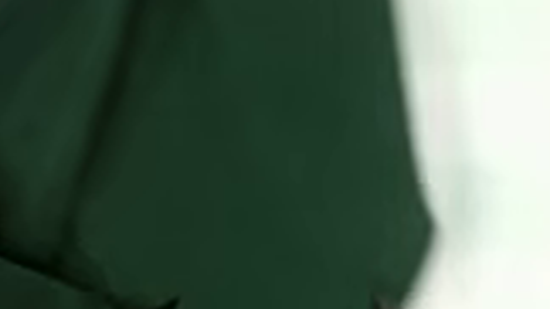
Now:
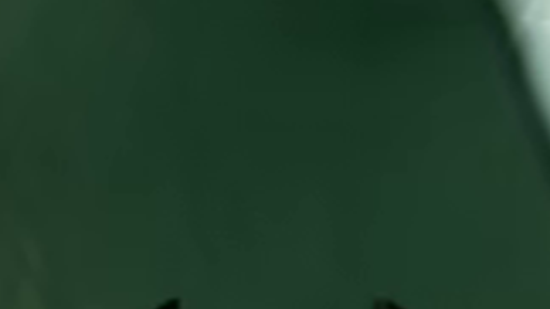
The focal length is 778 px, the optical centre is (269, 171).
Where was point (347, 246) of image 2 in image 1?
out of view
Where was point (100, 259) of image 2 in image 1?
out of view
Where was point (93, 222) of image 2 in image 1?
out of view
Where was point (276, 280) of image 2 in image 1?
out of view
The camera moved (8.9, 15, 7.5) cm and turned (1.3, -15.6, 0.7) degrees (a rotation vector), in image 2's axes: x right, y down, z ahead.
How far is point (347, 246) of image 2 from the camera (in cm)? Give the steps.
Same point in image 1: out of view, so can't triangulate
Estimated depth ≈ 26.5 cm
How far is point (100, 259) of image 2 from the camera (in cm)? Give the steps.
Same point in image 1: out of view, so can't triangulate
Estimated depth ≈ 28.6 cm
